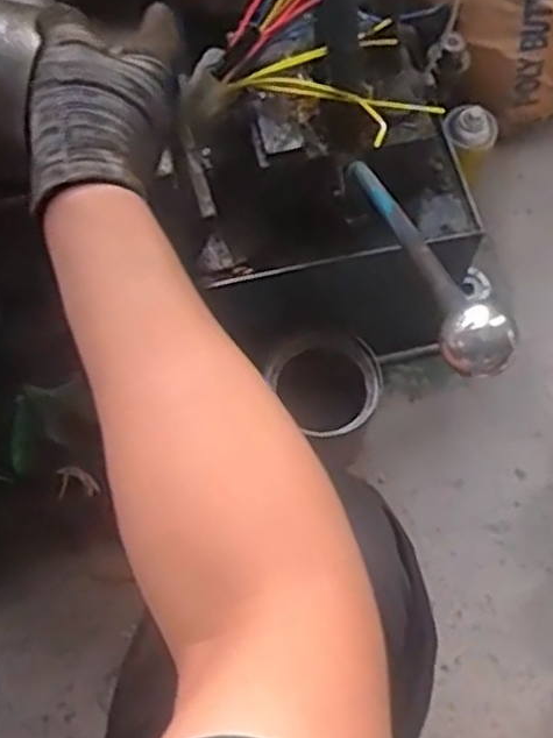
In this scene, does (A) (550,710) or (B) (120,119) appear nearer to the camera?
(B) (120,119)

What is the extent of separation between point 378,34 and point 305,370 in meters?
0.439

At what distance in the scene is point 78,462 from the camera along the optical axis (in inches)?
36.27

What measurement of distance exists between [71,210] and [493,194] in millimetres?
740

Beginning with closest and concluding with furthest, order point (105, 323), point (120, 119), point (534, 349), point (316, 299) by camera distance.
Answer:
1. point (105, 323)
2. point (120, 119)
3. point (316, 299)
4. point (534, 349)

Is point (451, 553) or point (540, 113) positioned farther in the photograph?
point (540, 113)

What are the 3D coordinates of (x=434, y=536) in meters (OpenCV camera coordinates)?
(0.184, 0.195, 0.940)

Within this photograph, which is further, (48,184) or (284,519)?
(48,184)

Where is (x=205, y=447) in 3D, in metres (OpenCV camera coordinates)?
(-0.032, 0.036, 0.377)

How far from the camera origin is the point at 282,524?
1.126 feet

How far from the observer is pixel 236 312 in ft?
2.651

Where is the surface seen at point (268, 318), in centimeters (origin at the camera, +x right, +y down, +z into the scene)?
(-0.8, -5.1, 82.3)

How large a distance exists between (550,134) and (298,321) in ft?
1.676

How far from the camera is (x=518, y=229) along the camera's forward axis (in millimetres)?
1038

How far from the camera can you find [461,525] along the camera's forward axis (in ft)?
3.098

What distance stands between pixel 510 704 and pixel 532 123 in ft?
2.443

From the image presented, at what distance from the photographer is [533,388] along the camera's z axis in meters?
0.990

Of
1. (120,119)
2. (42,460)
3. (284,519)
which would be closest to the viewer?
(284,519)

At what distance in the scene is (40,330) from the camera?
954mm

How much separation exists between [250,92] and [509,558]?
579 mm

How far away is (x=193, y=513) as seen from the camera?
0.369 metres

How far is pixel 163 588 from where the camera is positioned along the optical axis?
364mm

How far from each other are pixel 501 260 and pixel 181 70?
471 millimetres
